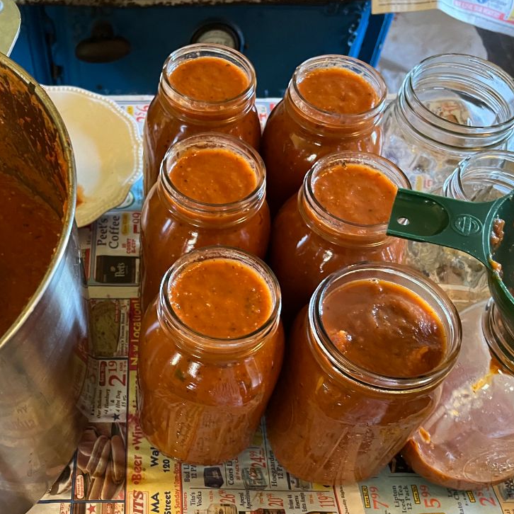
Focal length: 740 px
Input: Depth estimate for the spot at pixel (233, 213), please. Tell me briefly.
Output: Depth: 56.9 centimetres.
Input: Let me check the distance from the glass mason jar seen at (355, 396) to the white ceramic plate seen at (98, 149). Tell me briefly.
Output: Best guess: 42.1 centimetres.
Input: Camera-to-white ceramic plate seen at (98, 149) range? Answer in a sentence.
Output: That's 80.5 centimetres.
Input: For this image, determine the depth of the glass mason jar seen at (355, 396). Tell me briefly.
Output: 51.8 centimetres or so.
Input: Find the real distance, not the image one, between the empty glass jar seen at (474, 187) and the spot at pixel (367, 253). Tell me briefly.
Output: Somewhere around 15.6 centimetres.
